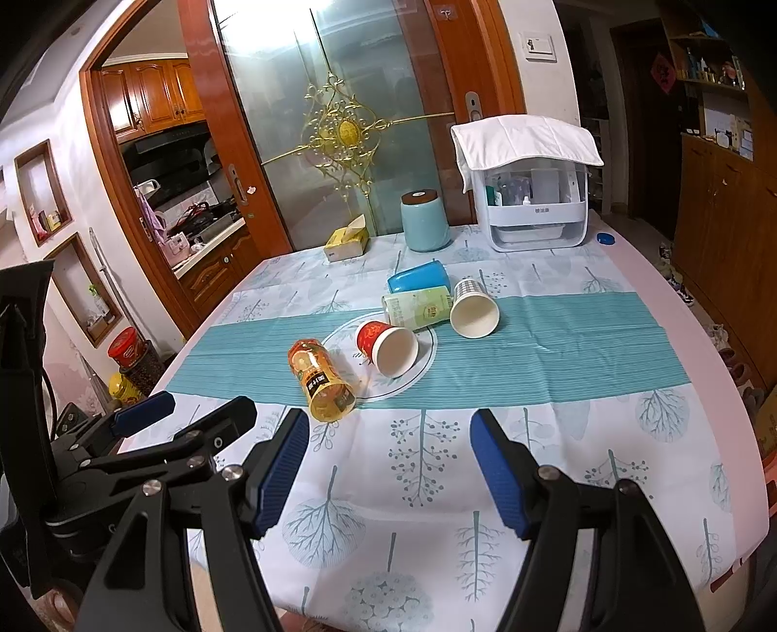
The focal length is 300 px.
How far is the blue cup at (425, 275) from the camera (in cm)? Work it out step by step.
Actual size ≈ 10.0 cm
Edge pixels: (391, 276), (447, 275)
Apparent size = √((447 - 391)² + (276 - 275)²) = 56 px
Distance = focal length × actual size / apparent size = 300 × 10.0 / 56 = 53.6 cm
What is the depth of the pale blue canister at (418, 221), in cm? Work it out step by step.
Actual size ≈ 10.5 cm
Edge pixels: (402, 224), (446, 216)
Apparent size = √((446 - 402)² + (224 - 216)²) = 45 px
Distance = focal length × actual size / apparent size = 300 × 10.5 / 45 = 70.0 cm
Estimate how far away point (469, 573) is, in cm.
20.1
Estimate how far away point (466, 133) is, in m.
0.46
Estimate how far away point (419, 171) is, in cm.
75.2
